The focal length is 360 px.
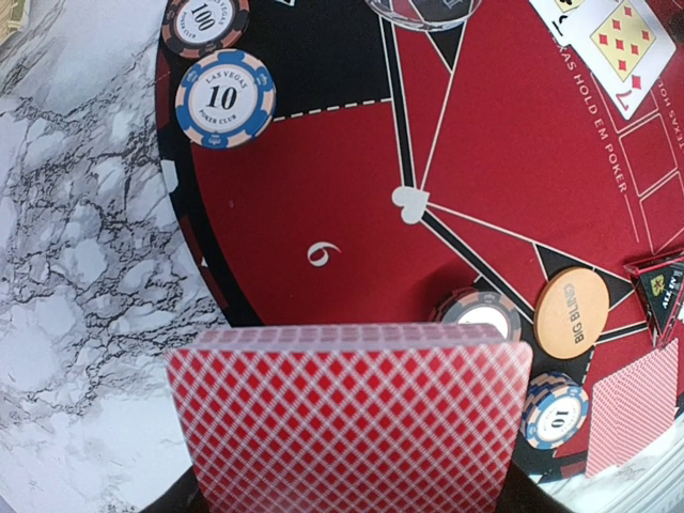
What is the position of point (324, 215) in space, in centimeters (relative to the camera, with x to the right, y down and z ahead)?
(-1.0, -2.0, 14.9)

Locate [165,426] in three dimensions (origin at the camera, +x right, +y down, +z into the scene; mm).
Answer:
(-101, 90, 167)

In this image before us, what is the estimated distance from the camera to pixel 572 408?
154 mm

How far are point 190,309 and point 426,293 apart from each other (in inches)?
4.26

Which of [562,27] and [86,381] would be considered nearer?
[562,27]

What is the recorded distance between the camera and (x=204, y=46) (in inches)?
4.87

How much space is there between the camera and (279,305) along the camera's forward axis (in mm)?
155

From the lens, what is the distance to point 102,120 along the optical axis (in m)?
0.138

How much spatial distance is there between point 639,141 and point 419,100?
0.132m

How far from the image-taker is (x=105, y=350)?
15.8 centimetres

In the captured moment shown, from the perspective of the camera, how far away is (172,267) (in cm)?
15.3

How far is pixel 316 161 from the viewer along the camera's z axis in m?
0.145

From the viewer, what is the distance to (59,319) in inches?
6.08

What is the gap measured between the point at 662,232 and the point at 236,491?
238mm

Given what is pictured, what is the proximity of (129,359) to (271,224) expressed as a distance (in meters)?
0.106

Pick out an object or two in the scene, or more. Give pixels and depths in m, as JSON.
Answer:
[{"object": "orange big-blind disc", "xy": [572, 311], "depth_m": 0.158}]

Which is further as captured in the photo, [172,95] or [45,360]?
[45,360]
